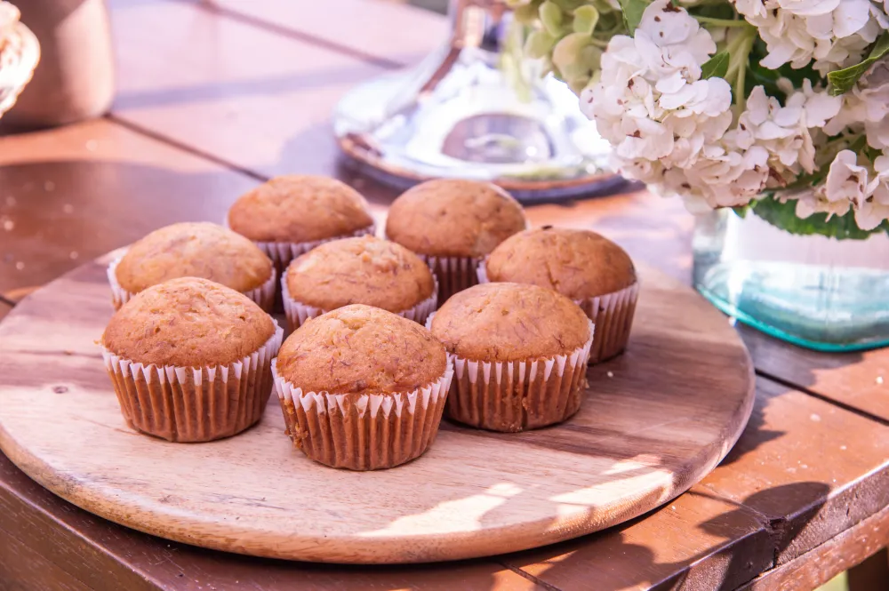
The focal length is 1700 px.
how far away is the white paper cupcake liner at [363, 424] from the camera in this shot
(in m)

about 0.684 m

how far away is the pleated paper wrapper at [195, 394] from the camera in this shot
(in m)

about 0.700 m

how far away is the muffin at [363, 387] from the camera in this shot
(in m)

about 0.685 m

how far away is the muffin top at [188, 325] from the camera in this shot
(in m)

about 0.707 m

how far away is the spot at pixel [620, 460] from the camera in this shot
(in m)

about 0.691 m

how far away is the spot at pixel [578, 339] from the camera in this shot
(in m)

about 0.728 m

